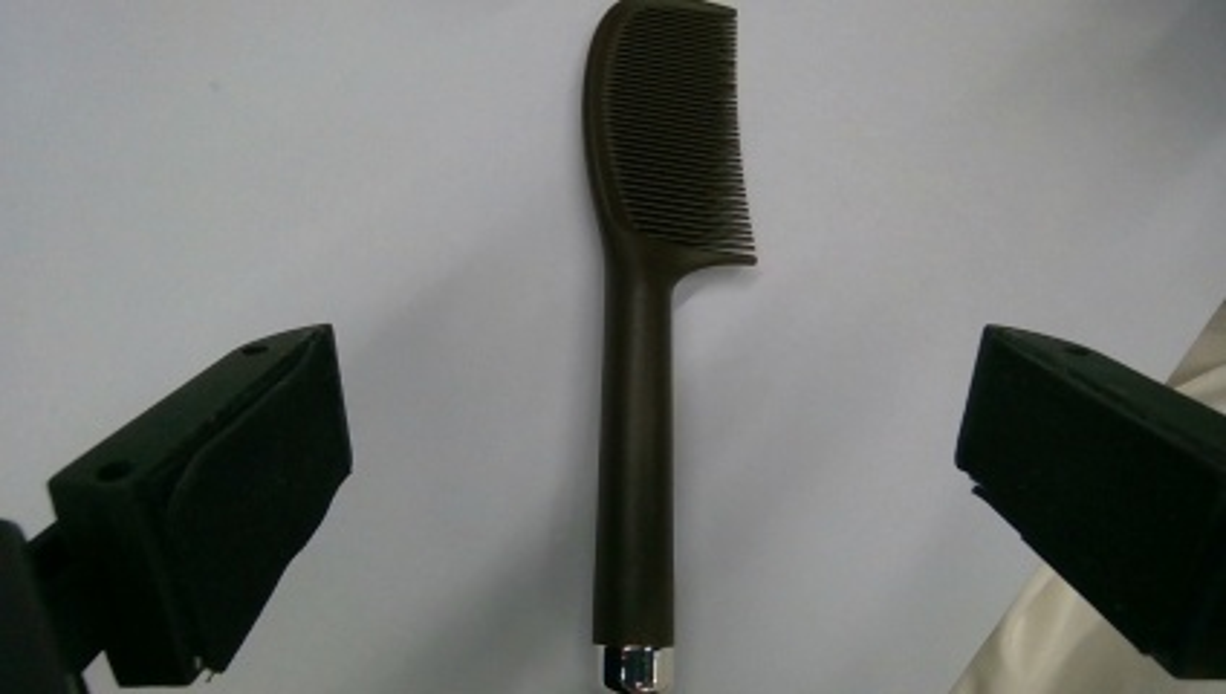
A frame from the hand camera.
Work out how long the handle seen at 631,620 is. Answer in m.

0.092 m

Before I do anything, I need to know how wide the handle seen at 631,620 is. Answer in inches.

0.7 in

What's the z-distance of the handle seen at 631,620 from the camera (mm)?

137 mm

